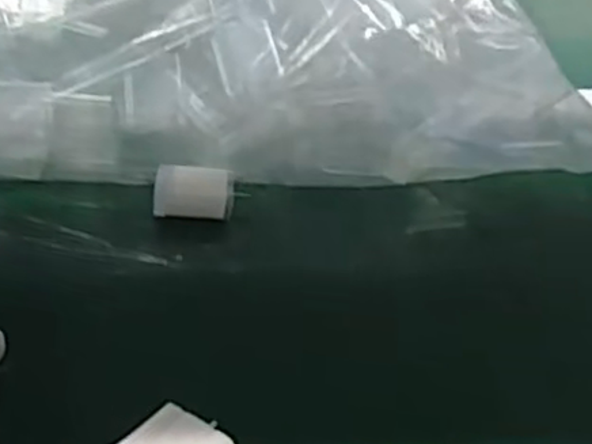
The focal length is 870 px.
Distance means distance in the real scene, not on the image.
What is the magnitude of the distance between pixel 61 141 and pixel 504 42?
297 millimetres

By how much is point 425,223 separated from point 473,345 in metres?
0.099

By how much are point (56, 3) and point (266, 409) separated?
1.207ft

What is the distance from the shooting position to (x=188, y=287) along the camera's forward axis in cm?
56.1

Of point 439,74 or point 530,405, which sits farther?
point 530,405

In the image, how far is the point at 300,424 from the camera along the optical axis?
61.1 cm

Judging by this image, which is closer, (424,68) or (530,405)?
(424,68)

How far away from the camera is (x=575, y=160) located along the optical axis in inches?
23.69

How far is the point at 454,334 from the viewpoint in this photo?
65.8cm

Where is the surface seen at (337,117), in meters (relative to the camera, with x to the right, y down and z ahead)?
(0.026, -0.068, 0.588)

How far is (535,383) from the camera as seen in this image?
2.250 ft

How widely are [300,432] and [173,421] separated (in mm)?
229

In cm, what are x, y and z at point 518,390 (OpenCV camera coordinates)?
(16.3, 12.6, 67.7)

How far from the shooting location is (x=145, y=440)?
0.387 m

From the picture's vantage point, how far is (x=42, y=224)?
0.595 m

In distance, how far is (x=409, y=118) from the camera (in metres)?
0.595

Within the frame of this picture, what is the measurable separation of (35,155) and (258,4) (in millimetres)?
180

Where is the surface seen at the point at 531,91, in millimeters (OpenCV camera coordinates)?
(148, -83, 598)

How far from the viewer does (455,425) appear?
2.162 ft

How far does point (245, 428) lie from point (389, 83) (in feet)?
0.815
